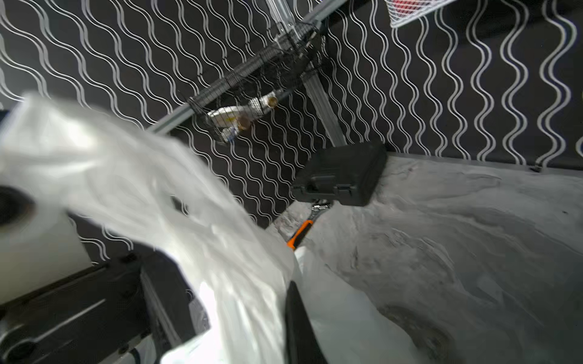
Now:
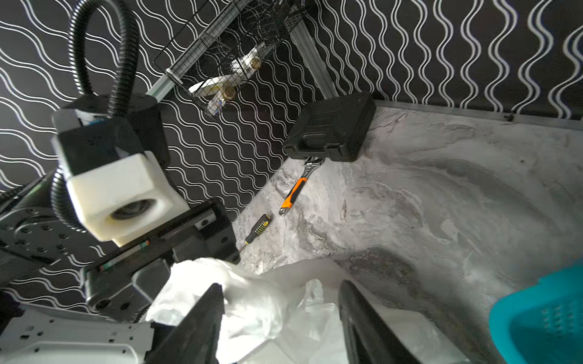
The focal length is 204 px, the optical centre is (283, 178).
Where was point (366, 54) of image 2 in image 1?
[376, 107]
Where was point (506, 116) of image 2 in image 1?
[532, 168]
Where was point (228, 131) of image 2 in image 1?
[237, 165]
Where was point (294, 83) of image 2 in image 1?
[306, 130]
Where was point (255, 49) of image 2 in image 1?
[273, 92]
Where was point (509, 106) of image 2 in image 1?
[532, 159]
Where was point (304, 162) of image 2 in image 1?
[311, 205]
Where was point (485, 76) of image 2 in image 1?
[502, 128]
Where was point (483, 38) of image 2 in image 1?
[495, 91]
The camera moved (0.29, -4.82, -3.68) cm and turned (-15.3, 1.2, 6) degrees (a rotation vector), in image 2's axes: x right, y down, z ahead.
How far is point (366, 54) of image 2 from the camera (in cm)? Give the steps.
Same point in image 1: (376, 107)
Lens distortion: small, but non-square pixels can throw off triangulation
Depth by eye: about 53.9 cm
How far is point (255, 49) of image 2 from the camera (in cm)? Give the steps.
Same point in image 1: (273, 92)
Lens distortion: small, but non-square pixels can throw off triangulation
Depth by eye: about 50.7 cm
